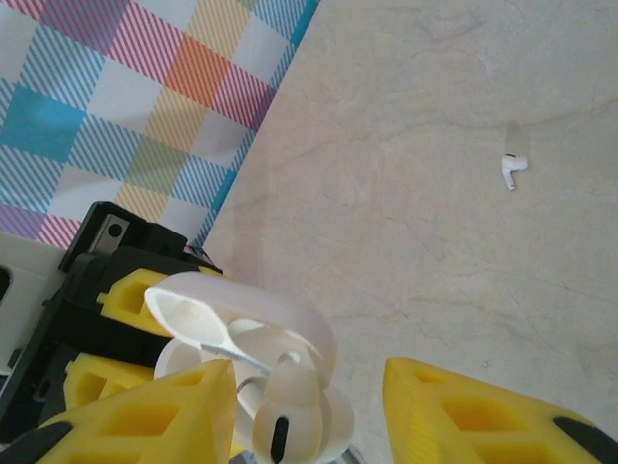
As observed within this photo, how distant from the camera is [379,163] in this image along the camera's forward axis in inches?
19.06

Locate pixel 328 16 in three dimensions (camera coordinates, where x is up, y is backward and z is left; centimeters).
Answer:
(34.5, -62.4, -3.2)

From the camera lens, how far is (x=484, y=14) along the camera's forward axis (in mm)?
428

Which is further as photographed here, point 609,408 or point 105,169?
point 105,169

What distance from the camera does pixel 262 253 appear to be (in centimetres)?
60.3

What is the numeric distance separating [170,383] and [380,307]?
1.243 feet

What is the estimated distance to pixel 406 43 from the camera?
19.56 inches

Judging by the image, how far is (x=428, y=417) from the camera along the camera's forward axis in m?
0.064

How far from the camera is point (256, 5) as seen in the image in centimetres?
65.5

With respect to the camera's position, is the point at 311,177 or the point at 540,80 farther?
the point at 311,177

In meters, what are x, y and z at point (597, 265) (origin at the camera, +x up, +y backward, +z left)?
(-0.027, -0.308, -0.226)

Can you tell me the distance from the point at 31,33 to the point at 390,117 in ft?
1.581

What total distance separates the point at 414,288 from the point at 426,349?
0.203 feet

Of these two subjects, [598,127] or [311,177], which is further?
[311,177]

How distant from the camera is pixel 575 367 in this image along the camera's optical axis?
0.995ft

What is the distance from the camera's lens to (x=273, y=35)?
0.694 metres

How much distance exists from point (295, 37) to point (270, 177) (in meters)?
0.286

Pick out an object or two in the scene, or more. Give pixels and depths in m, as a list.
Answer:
- plaid wall (138, 80): 0.601 m
- veined tabletop (466, 141): 0.410 m
